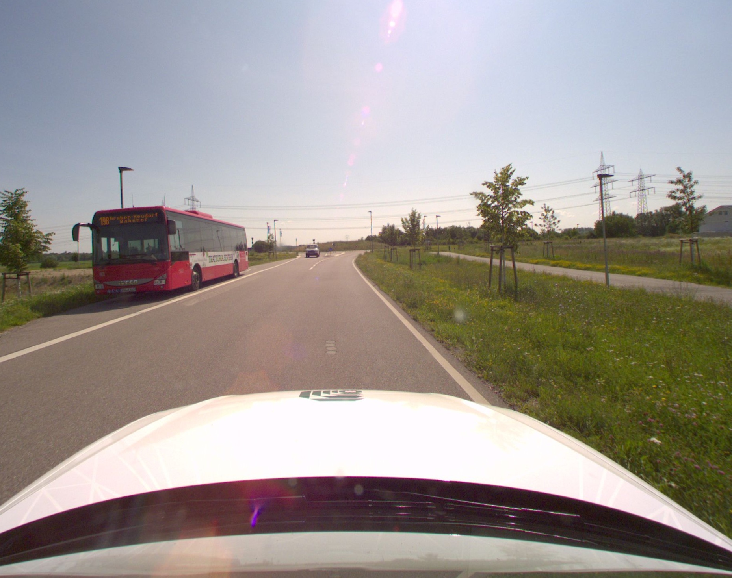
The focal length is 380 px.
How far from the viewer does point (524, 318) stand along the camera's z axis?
272 inches

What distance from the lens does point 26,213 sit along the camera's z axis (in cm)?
1178

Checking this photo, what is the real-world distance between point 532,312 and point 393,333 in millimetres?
2771

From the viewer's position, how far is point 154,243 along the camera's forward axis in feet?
44.9

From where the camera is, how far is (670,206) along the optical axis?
2242 centimetres

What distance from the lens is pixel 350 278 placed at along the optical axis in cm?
1815

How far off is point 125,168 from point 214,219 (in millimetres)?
4113

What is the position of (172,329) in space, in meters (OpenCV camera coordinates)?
(-3.68, 0.76, 7.02)

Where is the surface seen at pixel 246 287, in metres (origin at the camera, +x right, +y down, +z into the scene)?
(-4.71, -0.06, 14.56)

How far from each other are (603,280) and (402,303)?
13.6m

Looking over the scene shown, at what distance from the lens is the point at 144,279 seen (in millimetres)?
11262

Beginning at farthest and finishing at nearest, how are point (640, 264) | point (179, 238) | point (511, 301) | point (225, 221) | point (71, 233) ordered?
point (640, 264), point (225, 221), point (179, 238), point (71, 233), point (511, 301)

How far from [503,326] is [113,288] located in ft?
36.4

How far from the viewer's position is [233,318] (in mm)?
7991

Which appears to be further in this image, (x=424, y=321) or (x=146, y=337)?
(x=424, y=321)

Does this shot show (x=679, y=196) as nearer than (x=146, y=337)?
No

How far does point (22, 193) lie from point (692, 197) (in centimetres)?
3068

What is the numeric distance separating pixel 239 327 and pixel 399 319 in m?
3.20

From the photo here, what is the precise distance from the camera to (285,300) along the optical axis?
35.6 ft

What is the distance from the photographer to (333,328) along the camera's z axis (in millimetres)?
7059

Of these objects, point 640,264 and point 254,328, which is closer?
point 254,328

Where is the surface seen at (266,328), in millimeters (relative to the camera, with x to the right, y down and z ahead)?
(-1867, 725, 7051)

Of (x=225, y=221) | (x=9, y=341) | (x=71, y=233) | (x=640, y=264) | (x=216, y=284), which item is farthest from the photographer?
(x=640, y=264)
